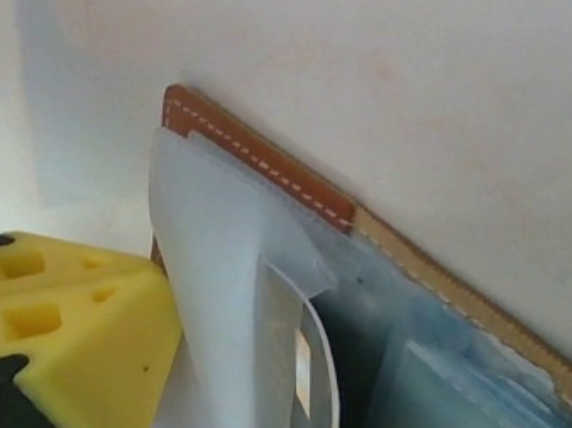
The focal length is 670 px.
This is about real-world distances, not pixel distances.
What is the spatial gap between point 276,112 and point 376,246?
0.108 ft

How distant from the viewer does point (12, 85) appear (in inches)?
9.52

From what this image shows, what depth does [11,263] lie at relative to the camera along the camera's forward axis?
142 mm

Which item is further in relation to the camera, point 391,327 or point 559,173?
point 391,327

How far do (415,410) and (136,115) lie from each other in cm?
10.2

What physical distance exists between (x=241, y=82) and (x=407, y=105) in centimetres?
4.1

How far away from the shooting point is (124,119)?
16.7 centimetres

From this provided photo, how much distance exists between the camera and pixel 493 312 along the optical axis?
82mm

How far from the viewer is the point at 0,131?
0.267m

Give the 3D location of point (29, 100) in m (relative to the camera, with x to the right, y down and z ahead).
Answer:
(-0.085, -0.037, 0.228)

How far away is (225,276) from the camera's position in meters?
0.123

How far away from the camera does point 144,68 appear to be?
154 mm

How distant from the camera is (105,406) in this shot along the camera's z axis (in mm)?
121

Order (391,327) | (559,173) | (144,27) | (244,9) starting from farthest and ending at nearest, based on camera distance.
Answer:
(144,27)
(244,9)
(391,327)
(559,173)

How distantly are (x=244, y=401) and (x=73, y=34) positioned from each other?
0.375 ft

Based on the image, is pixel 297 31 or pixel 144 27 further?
pixel 144 27

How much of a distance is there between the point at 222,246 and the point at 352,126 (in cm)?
3.6

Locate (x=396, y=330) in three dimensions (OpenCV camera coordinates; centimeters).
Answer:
(1.6, 1.7, 9.2)

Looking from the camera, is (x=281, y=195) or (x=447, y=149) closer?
(x=447, y=149)

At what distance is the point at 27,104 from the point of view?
231 millimetres

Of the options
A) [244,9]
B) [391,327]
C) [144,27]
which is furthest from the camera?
[144,27]

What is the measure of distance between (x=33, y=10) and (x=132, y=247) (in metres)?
0.085

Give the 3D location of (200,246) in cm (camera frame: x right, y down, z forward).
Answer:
(-1.6, 0.6, 12.8)
